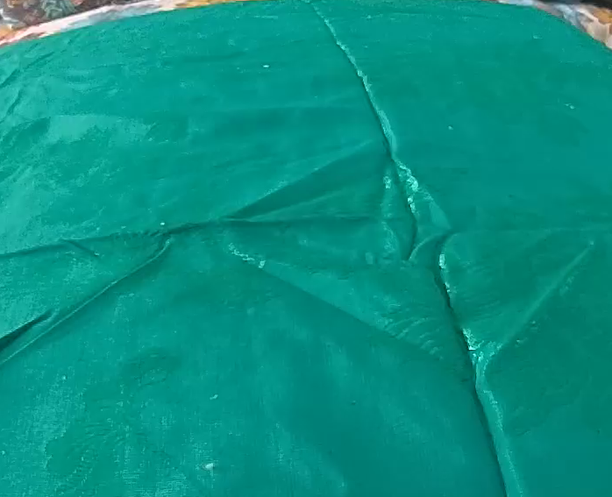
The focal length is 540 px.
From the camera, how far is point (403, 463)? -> 0.121 m.
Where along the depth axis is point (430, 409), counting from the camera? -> 0.133 m.
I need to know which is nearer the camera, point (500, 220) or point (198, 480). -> Point (198, 480).
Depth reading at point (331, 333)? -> 0.153 m.
